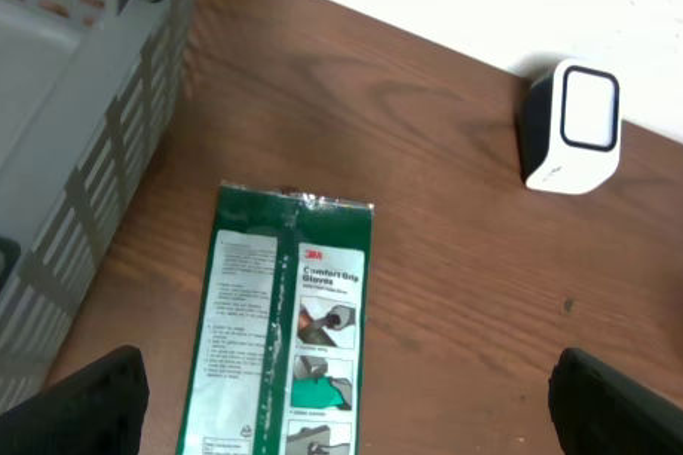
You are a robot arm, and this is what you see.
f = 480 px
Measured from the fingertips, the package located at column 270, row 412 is 317 millimeters away.
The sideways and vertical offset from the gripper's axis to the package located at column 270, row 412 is 59 millimeters left and 242 millimeters down.
